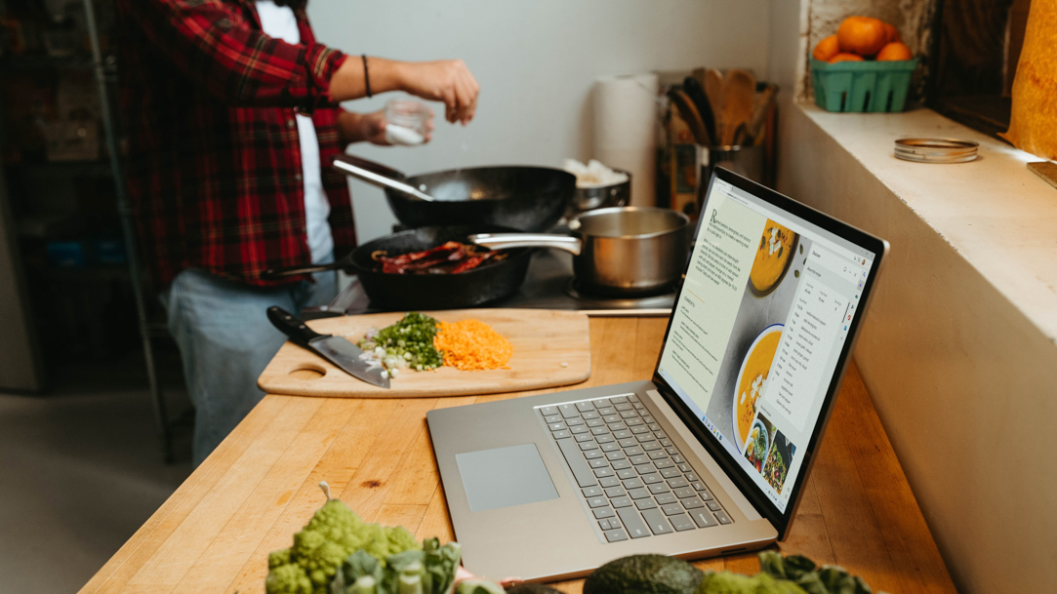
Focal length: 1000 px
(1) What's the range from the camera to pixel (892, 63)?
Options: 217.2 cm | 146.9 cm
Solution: 146.9 cm
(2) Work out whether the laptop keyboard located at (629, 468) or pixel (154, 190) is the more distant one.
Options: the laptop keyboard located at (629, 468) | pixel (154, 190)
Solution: pixel (154, 190)
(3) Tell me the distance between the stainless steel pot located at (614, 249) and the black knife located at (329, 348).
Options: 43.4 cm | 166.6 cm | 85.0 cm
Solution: 43.4 cm
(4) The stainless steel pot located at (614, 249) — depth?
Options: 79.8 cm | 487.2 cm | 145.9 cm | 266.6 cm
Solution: 145.9 cm
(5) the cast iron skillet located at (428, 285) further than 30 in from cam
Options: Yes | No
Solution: Yes
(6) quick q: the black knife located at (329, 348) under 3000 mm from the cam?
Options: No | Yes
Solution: Yes
